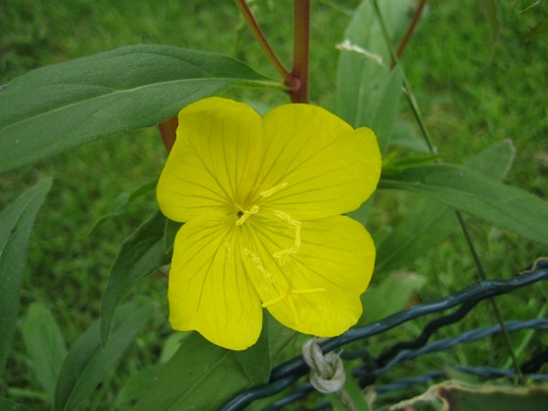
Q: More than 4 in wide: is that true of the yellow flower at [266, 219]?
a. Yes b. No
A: b. No
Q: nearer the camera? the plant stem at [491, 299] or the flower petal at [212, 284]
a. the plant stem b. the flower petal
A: b. the flower petal
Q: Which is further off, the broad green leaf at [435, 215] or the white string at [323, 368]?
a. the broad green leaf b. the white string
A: a. the broad green leaf
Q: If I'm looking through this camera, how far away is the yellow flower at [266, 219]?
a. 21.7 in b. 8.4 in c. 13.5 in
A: b. 8.4 in
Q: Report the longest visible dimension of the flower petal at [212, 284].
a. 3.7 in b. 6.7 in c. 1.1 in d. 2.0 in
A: c. 1.1 in
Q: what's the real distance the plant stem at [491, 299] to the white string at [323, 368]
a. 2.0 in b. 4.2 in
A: a. 2.0 in
